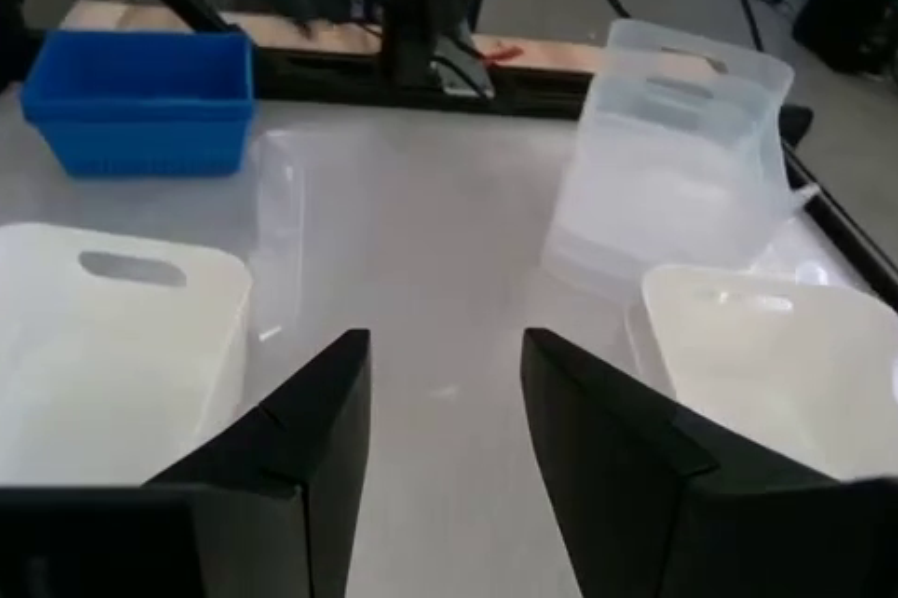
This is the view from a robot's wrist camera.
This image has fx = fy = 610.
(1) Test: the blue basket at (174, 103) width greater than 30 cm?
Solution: No
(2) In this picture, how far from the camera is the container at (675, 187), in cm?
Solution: About 37.5 cm
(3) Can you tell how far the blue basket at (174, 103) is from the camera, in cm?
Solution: About 41.5 cm
